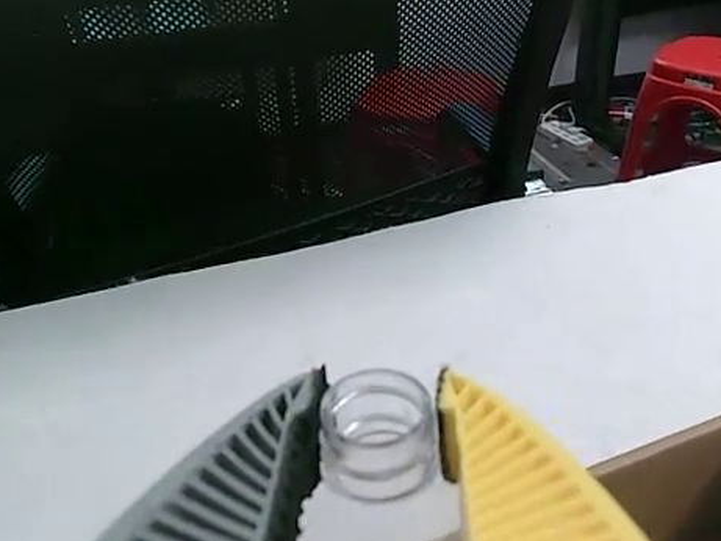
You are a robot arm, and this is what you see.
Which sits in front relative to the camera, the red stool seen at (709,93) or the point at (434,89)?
point at (434,89)

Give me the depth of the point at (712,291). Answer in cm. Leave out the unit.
35.4

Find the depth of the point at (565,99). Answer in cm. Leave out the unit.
211.4

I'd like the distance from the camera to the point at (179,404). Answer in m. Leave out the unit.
0.319

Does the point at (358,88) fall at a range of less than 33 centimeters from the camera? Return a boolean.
False

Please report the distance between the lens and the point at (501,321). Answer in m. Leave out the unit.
0.349

